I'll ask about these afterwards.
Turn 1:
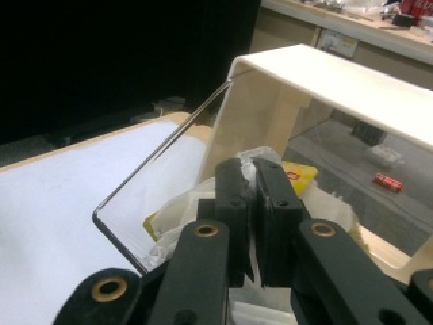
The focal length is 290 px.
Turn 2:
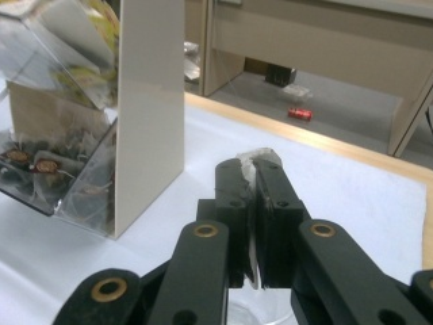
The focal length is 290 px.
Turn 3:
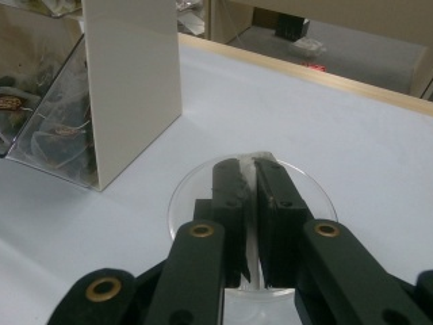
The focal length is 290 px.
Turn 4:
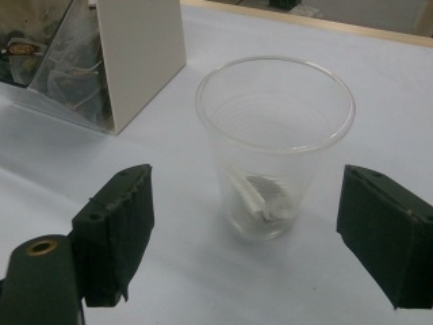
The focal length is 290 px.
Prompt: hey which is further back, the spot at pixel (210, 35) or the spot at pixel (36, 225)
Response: The spot at pixel (210, 35)

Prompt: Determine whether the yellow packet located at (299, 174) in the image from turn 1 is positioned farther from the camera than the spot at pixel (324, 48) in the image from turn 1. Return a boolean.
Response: False

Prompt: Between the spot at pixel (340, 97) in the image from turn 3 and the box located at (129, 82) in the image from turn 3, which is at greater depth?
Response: The spot at pixel (340, 97) in the image from turn 3

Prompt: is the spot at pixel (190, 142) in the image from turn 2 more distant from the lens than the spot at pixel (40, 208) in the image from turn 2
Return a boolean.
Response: True

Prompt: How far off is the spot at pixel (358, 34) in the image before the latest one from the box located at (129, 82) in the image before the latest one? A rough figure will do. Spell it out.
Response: Two thousand three hundred thirty-eight millimetres

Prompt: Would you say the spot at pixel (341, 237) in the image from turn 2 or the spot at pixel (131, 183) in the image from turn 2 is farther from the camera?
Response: The spot at pixel (131, 183) in the image from turn 2

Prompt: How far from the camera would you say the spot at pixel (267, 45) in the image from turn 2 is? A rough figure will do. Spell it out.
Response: One thousand five hundred forty-eight millimetres

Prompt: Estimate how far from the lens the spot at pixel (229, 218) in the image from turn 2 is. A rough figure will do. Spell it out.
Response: Eighty-one millimetres

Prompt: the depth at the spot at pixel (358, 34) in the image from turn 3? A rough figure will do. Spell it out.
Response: Two thousand one hundred six millimetres

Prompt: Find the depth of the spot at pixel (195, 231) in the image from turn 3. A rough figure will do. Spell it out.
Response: Seventy-one millimetres

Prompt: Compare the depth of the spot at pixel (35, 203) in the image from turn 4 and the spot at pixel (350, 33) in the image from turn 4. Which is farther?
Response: The spot at pixel (350, 33) in the image from turn 4

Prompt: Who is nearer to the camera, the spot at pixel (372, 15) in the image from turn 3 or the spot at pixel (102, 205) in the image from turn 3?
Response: The spot at pixel (102, 205) in the image from turn 3

